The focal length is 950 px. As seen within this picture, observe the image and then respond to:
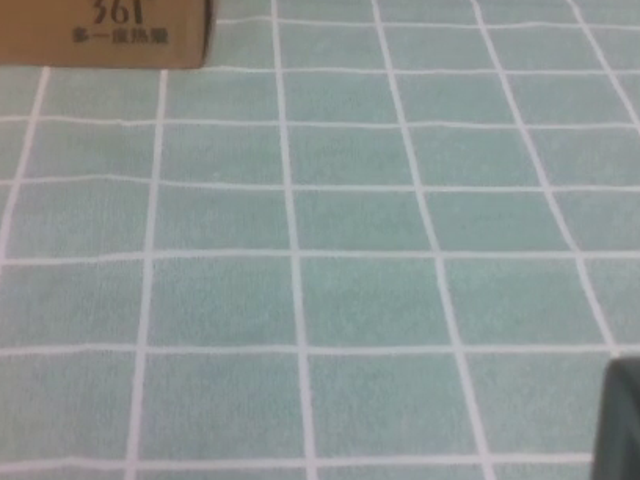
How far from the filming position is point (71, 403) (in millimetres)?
264

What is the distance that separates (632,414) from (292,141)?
26.8cm

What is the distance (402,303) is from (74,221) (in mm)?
113

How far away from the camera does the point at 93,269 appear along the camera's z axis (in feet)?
0.999

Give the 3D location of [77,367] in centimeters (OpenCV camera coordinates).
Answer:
(-7.0, 3.7, 27.4)

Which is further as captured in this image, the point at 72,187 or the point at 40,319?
the point at 72,187

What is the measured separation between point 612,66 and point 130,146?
0.212 m

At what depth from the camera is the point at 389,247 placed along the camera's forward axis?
0.321 m

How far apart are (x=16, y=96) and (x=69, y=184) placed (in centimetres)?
6.1

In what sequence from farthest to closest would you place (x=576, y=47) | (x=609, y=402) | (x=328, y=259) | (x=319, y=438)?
(x=576, y=47), (x=328, y=259), (x=319, y=438), (x=609, y=402)

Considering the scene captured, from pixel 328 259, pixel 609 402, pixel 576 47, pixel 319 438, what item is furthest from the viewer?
pixel 576 47

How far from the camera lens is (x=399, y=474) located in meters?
0.254

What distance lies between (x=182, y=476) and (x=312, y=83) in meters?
0.195

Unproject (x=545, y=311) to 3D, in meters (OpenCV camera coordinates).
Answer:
(0.072, 0.023, 0.303)

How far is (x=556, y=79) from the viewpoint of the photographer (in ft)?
1.339

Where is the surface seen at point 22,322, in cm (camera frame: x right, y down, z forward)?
(-8.9, 2.5, 28.6)

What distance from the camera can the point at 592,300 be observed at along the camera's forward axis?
1.011ft

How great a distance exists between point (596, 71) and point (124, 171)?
0.208 m

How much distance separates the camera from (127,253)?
0.311 metres

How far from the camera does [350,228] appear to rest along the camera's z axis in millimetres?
327

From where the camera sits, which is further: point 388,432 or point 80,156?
point 80,156

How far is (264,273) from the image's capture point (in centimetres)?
30.7

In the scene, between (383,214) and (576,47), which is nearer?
(383,214)
